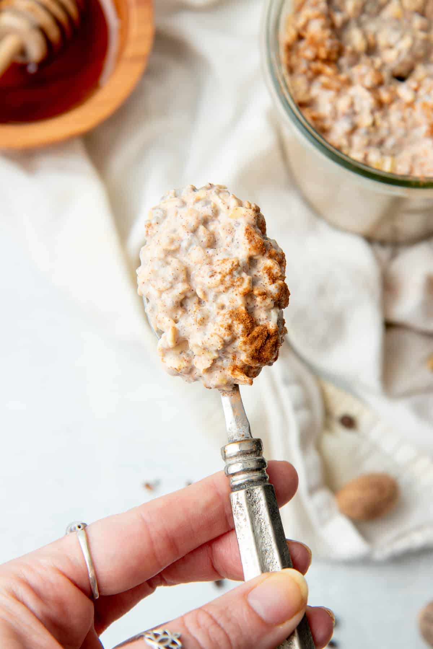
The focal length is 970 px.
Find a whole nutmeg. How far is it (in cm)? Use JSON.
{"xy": [368, 496], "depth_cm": 37.9}
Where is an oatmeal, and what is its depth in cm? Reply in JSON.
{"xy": [213, 287], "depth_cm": 27.6}
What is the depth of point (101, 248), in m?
0.39
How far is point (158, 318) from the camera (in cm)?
28.1
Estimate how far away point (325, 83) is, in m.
0.34
